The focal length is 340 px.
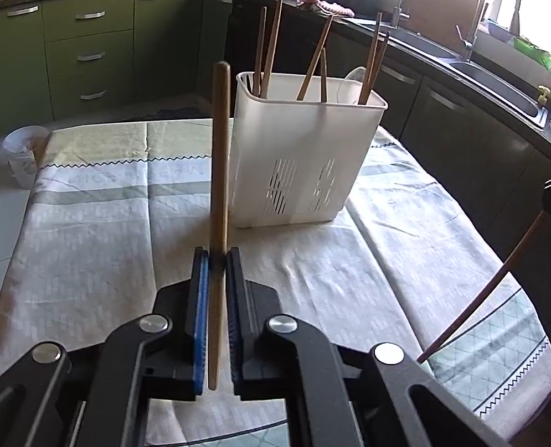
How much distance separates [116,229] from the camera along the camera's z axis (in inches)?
13.04

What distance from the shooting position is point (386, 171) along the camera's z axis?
51.7 cm

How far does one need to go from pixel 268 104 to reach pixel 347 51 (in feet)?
3.16

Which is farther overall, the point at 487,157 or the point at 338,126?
the point at 487,157

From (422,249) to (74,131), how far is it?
1.694ft

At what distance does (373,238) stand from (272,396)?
1.149 feet

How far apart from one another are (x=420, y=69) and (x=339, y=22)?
34.3 centimetres

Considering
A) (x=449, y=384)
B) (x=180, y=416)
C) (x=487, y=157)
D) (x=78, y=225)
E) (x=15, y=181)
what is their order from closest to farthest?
(x=180, y=416), (x=449, y=384), (x=78, y=225), (x=487, y=157), (x=15, y=181)

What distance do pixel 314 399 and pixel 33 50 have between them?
1713mm

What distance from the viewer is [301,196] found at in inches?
14.19

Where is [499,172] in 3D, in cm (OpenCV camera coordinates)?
(64.7, -11.4, 81.4)

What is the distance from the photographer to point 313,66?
0.31 meters

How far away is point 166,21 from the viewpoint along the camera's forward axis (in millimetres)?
1468

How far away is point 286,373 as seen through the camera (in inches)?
2.87

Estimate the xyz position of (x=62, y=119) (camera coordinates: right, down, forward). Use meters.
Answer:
(-1.101, -0.526, 1.465)

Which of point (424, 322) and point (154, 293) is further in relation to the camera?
point (424, 322)

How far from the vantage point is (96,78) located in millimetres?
1443

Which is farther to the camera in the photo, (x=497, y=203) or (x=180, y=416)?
(x=497, y=203)

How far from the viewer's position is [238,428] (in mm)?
226

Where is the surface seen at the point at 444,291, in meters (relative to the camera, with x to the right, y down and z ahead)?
(0.202, 0.085, 0.365)

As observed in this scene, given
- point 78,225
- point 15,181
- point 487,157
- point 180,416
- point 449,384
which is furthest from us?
point 15,181

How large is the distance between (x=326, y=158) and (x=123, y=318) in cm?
23.9

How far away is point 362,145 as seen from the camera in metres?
0.33
